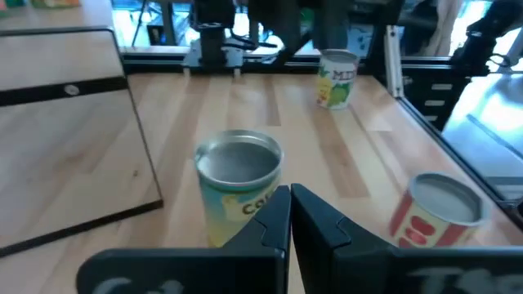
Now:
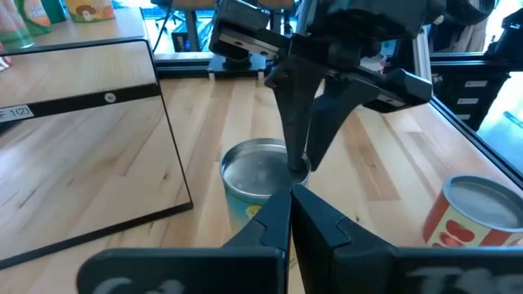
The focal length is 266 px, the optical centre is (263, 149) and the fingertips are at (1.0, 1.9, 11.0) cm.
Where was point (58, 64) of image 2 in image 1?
[13, 52]
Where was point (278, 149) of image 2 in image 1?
[254, 141]
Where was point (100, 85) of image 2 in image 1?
[61, 76]
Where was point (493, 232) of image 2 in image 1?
[452, 226]
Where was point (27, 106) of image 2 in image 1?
out of view
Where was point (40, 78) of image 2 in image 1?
out of view
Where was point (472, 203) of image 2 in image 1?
[434, 199]
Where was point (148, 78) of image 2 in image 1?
[114, 71]
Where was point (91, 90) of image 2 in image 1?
[50, 81]
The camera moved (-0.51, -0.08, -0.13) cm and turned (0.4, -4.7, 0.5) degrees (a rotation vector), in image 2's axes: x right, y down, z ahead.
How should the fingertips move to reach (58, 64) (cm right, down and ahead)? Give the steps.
Same point in image 1: (13, 52)
Lens distortion: small
With the camera's turn undone = (13, 52) rotated by (-0.4, 4.7, -0.5) degrees = (51, 63)
Shift in x = 51 - 58 = -7 px, too small to triangulate
Depth by eye ≈ 24.0 cm
Right of the camera ≈ -18.8 cm
Down from the camera ≈ -7.8 cm
From the fingertips = (right, down, depth) - fingertips = (-18.8, -7.8, 24.0) - (1.0, 1.9, 11.0) = (-19.8, -9.7, 13.0) cm
Would the fingertips close on that exact spot? no
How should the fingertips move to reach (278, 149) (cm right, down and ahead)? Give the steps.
Same point in image 1: (254, 141)
Lens distortion: small
With the camera's turn undone = (254, 141) rotated by (-0.4, 4.7, -0.5) degrees = (276, 143)
Shift in y = 143 - 149 = -6 px, too small to triangulate
Depth by eye ≈ 22.3 cm
Right of the camera = (x - centre x) * depth / focal length = (278 - 263) * 22.3 / 266 = 1.3 cm
Down from the camera = (y - centre y) * depth / focal length = (149 - 149) * 22.3 / 266 = 0.0 cm
From the fingertips = (right, down, depth) - fingertips = (1.3, 0.0, 22.3) - (1.0, 1.9, 11.0) = (0.3, -1.9, 11.3) cm
Would the fingertips close on that exact spot? no
